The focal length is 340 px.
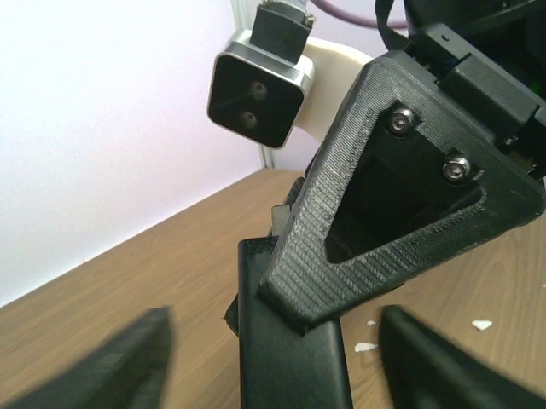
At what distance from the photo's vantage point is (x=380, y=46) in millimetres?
639

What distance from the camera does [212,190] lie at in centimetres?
82.8

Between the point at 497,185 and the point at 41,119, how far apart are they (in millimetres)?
626

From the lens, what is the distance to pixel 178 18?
0.683 m

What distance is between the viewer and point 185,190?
2.515ft

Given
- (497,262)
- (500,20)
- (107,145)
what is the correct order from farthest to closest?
1. (107,145)
2. (497,262)
3. (500,20)

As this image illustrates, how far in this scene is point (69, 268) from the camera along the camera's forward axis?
0.598m

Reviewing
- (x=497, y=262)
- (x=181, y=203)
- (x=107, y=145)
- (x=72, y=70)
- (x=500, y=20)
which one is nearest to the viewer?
(x=500, y=20)

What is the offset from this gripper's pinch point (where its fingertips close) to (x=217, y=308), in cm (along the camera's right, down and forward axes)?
(-7.0, 9.3, 32.6)

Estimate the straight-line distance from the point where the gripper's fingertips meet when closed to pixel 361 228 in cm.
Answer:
6.9

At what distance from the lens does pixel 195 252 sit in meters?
0.556

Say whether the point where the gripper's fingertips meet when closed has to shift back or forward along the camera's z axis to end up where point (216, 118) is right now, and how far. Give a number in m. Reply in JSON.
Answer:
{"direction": "forward", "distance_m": 0.068}

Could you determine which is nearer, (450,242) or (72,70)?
(450,242)

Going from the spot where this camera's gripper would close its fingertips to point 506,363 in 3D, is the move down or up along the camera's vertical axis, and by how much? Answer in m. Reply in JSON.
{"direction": "down", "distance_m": 0.103}

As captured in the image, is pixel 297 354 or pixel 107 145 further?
pixel 107 145

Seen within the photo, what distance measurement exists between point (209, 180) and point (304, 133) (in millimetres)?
267

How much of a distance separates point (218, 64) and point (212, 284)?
373 millimetres

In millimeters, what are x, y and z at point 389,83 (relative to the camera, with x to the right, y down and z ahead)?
(34, -37, 97)

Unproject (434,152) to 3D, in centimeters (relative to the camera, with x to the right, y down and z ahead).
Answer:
(4.7, -1.6, 9.6)

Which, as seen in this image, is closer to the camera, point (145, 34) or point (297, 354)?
point (297, 354)

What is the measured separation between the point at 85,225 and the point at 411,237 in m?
0.645

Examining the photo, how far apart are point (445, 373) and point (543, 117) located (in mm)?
83

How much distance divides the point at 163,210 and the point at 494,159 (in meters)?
0.705

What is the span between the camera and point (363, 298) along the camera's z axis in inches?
2.99

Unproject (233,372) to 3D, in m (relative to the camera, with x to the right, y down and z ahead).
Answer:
(-0.038, 0.164, 0.331)

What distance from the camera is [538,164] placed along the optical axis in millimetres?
101

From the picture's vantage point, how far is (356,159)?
0.089m
